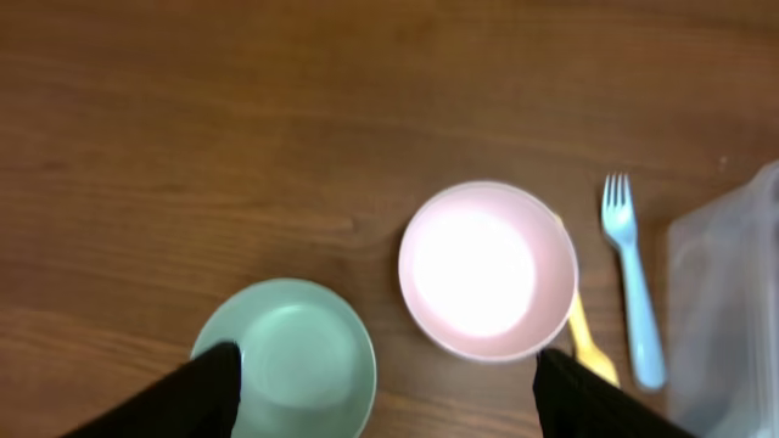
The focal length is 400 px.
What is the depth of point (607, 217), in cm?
31.9
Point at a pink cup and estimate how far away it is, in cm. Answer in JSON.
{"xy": [488, 268], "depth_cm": 31.2}
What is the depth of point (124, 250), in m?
0.325
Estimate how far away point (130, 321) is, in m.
0.310
